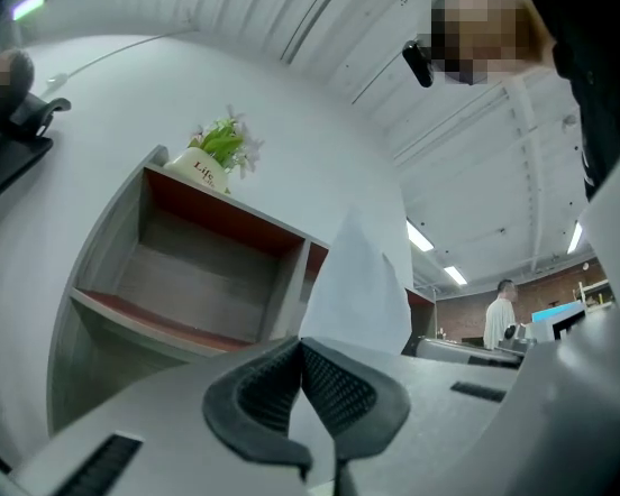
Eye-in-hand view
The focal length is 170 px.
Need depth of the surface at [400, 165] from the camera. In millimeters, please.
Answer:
It's about 1785mm away.
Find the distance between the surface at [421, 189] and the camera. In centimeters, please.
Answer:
200.0cm or so.
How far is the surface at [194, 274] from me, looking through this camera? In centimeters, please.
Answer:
About 29.1cm.
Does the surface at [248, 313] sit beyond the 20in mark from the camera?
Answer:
No
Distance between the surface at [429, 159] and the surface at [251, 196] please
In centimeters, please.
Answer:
Around 212.7cm, point to point.
